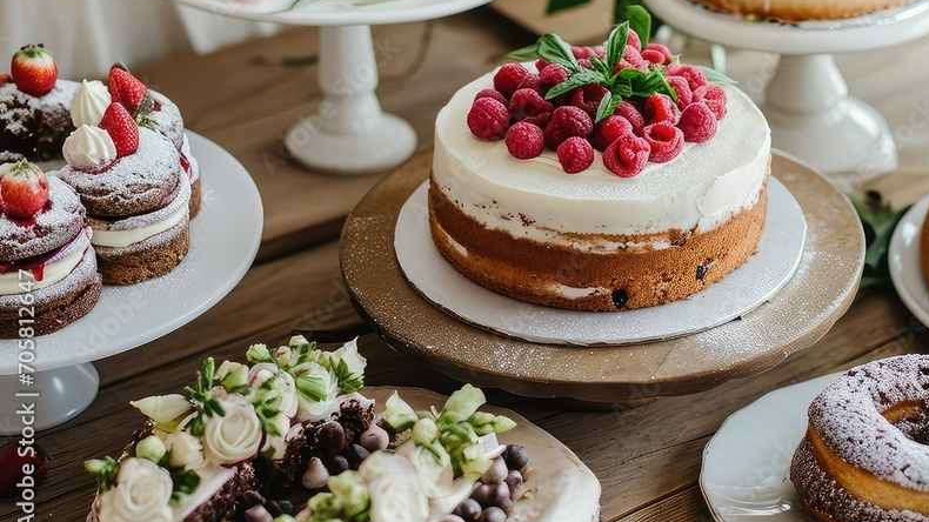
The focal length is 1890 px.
Input: How wide does the raspberry topped cake at column 600, row 174 measure? Round it.
Output: around 19 centimetres
Input: Need the wooden cake stand at column 622, row 362's length. Round it.
Output: around 28 centimetres
Input: Distance of the wooden cake stand at column 622, row 362 from the lens? Round it.
Output: around 104 centimetres
Input: Need depth of the raspberry topped cake at column 600, row 174 from the camera. Round it.
Output: around 106 centimetres
